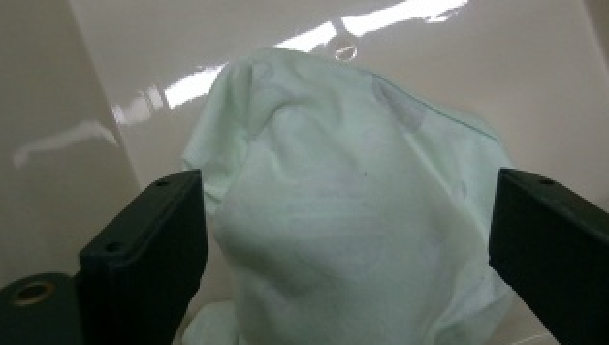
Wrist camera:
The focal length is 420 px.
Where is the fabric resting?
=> On a shiny, pale surface
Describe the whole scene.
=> A pale green piece of fabric lies bunched up on a smooth, glossy, off-white surface that reflects bright light near the top. Two dark gripper fingers reach in from the left and right sides. A small round fitting is visible on the surface just above the fabric.
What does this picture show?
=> A crumpled pale green cloth lies on a glossy off-white surface, with dark gripper fingers at the left and right.
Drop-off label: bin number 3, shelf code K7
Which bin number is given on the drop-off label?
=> The label gives bin number 3.
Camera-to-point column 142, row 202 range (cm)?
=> 8.3 cm
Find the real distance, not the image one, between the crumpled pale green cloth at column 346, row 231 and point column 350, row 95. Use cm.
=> 3.6 cm
